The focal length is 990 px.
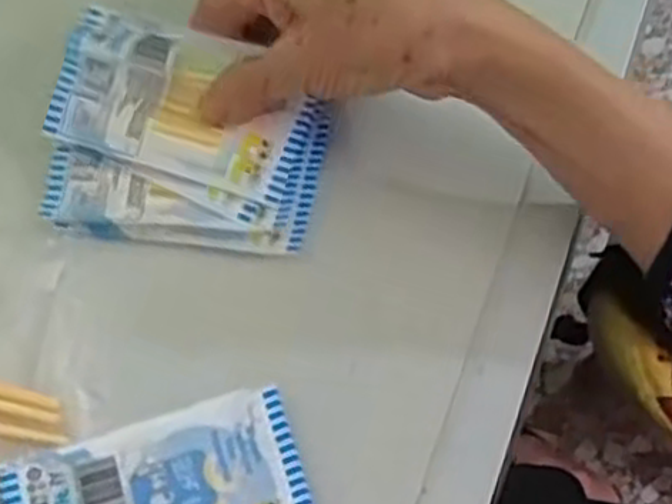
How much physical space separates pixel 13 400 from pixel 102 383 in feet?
0.11

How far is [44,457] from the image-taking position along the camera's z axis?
1.200 feet

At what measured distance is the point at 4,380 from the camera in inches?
15.45

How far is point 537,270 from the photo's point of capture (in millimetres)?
383

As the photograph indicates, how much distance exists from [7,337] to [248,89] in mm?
137

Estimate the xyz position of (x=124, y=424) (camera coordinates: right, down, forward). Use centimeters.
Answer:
(-7.9, 6.5, 37.5)

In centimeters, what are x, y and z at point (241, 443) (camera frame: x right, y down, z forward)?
(-3.4, 7.0, 36.0)

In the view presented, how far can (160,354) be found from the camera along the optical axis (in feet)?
1.29

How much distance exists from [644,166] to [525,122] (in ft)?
0.15

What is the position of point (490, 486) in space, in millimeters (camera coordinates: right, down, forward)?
(56, 84, 349)

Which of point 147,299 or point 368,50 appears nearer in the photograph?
point 368,50

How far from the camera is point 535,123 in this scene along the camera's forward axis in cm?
34.9

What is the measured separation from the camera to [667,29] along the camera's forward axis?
1.06 m

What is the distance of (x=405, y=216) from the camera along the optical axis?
0.41 m

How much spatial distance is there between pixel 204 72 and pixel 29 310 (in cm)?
12.0

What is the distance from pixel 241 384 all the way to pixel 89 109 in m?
0.13

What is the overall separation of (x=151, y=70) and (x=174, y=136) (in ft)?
0.10

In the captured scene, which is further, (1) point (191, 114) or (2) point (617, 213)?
(1) point (191, 114)

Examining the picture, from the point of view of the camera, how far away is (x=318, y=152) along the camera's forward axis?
407mm

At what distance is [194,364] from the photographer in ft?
1.27

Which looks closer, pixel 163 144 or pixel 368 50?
pixel 368 50
